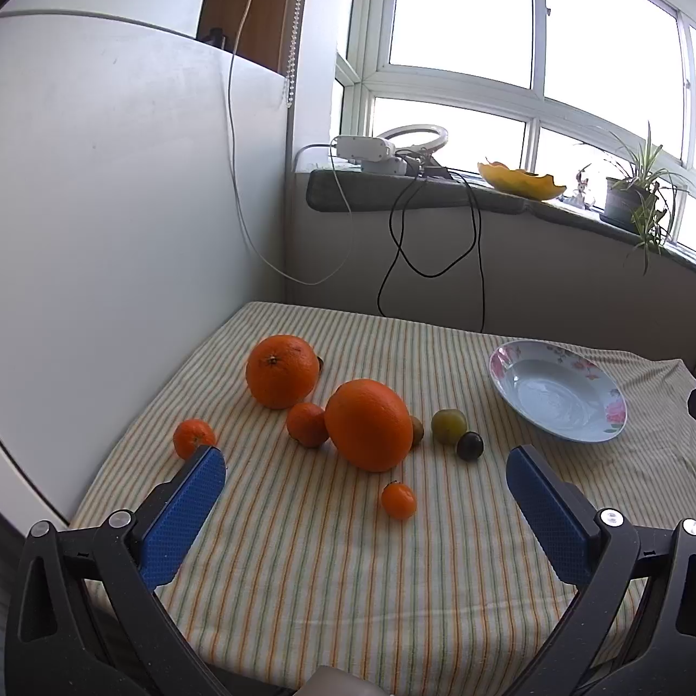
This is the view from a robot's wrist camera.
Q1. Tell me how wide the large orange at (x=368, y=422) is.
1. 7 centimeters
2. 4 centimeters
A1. 1

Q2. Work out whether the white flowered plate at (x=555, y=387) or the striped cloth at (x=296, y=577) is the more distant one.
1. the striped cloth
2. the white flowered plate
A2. 2

